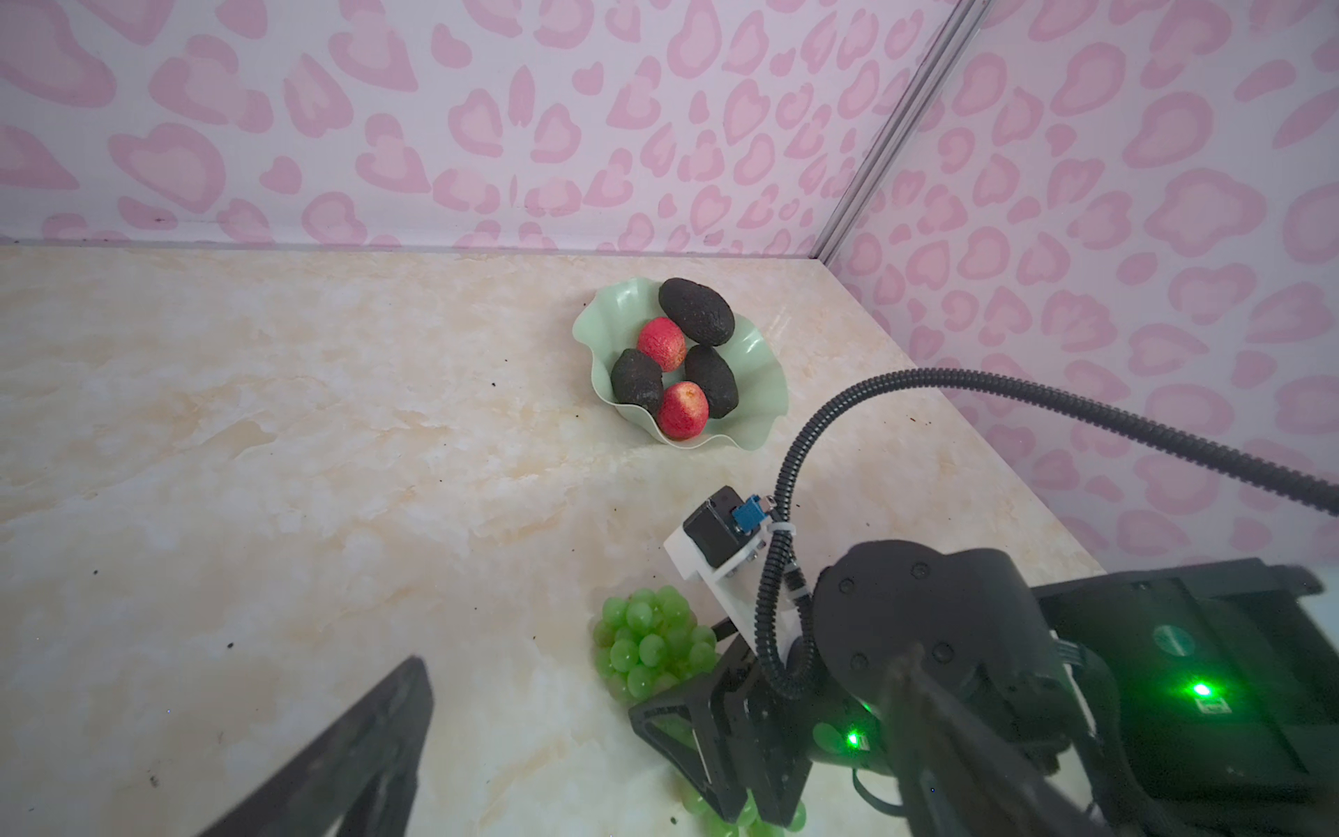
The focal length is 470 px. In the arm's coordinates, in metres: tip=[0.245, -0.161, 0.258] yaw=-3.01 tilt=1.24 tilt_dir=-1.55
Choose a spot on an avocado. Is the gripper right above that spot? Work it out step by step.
Avocado: pixel (694, 306)
Going straight down, the gripper lands at: (511, 822)
Offset right in the image: about 0.106 m
Offset up in the image: about 0.403 m
Image right, in the arm's axes = (cos(yaw), sin(yaw)) = (cos(-3.01), sin(-3.01)) = (-0.991, -0.131)
Image up, in the arm's axes = (-sin(yaw), cos(yaw)) = (0.131, -0.991)
Move = offset right * image right + offset up * image up = 0.106 * (-0.991, -0.131) + 0.403 * (0.131, -0.991) = (-0.052, -0.413) m
Goal = tip + move = (0.245, -0.161) + (-0.052, -0.413) = (0.193, -0.574) m
Length of the move = sqrt((-0.052)^2 + (-0.413)^2) = 0.416 m
Lined up (within 0.02 m)? 0.416 >= 0.02, so no
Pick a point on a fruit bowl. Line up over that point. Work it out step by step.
Fruit bowl: pixel (611, 321)
Going straight down, the gripper lands at: (511, 822)
Offset right in the image: about 0.021 m
Offset up in the image: about 0.374 m
Image right, in the arm's axes = (cos(yaw), sin(yaw)) = (cos(-3.01), sin(-3.01)) = (-0.991, -0.131)
Image up, in the arm's axes = (-sin(yaw), cos(yaw)) = (0.131, -0.991)
Move = offset right * image right + offset up * image up = 0.021 * (-0.991, -0.131) + 0.374 * (0.131, -0.991) = (0.028, -0.373) m
Goal = tip + move = (0.245, -0.161) + (0.028, -0.373) = (0.273, -0.534) m
Length of the move = sqrt(0.028^2 + (-0.373)^2) = 0.374 m
Lined up before moving (within 0.02 m)? 0.374 >= 0.02, so no
